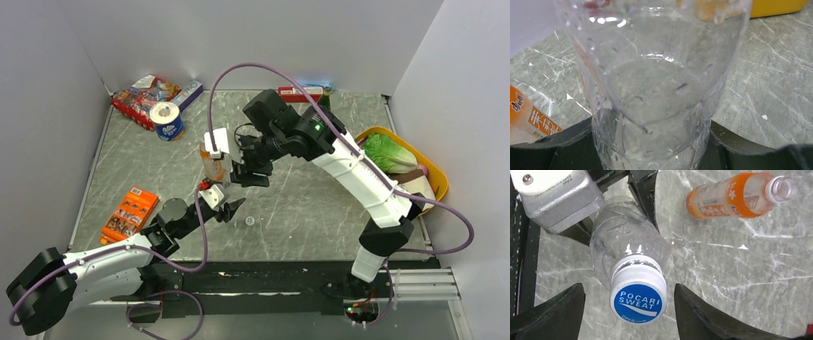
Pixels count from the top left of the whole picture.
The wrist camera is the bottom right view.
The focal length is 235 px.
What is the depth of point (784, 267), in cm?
53.7
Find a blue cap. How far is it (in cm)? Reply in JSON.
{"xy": [638, 297], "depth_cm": 11.8}
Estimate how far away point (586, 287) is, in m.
0.461
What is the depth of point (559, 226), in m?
0.142
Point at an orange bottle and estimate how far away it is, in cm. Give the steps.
Pixel: (728, 199)
Endpoints: (741, 173), (741, 217)
Size in the image = 217 - 173 = 44 px
True size ≈ 5.9 cm
Distance from the camera = focal length · true size / size in the image = 235 · 5.9 / 44 = 31.5 cm
